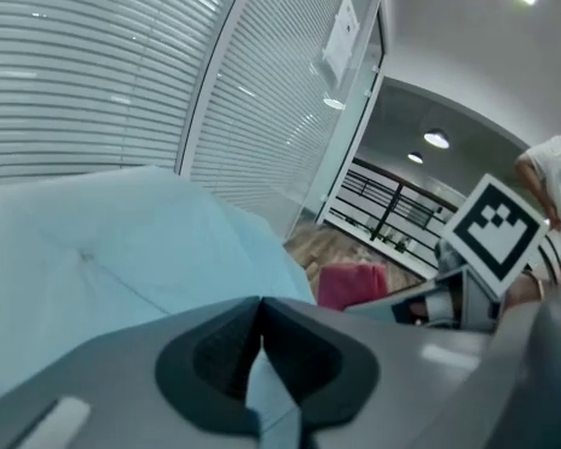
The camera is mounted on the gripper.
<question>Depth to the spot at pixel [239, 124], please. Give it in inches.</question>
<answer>21.5</answer>
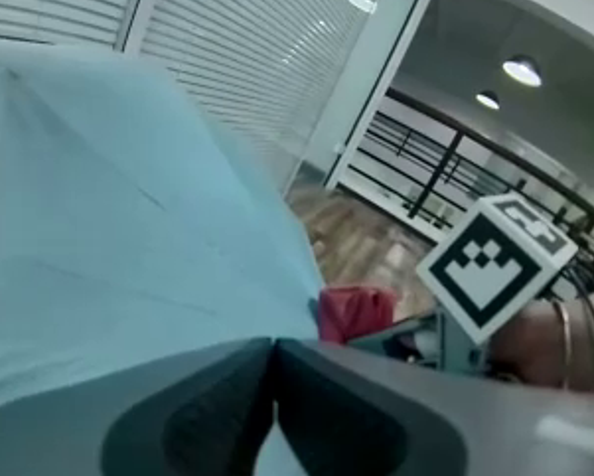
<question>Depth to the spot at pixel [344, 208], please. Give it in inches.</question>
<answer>87.2</answer>
